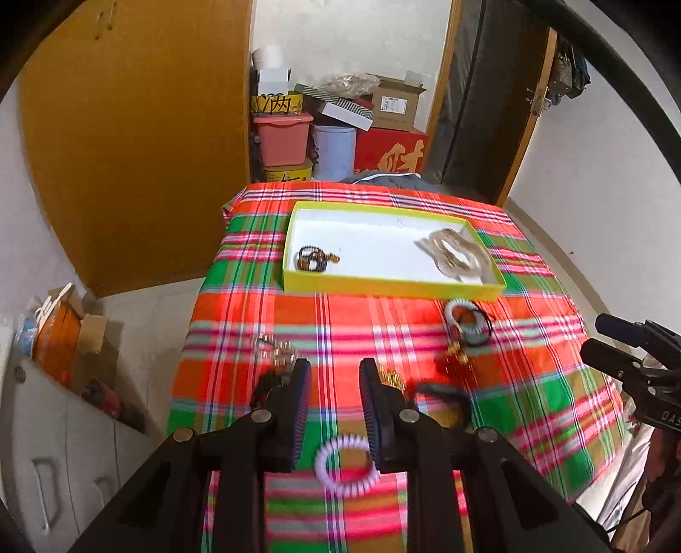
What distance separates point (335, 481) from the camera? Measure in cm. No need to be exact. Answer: 17 cm
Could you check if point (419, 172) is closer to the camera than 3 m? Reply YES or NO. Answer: YES
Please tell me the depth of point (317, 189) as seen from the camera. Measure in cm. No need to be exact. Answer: 46 cm
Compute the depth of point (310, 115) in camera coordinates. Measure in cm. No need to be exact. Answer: 83 cm
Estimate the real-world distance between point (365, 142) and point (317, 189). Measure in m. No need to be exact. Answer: 0.79 m
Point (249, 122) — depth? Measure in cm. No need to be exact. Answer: 70 cm
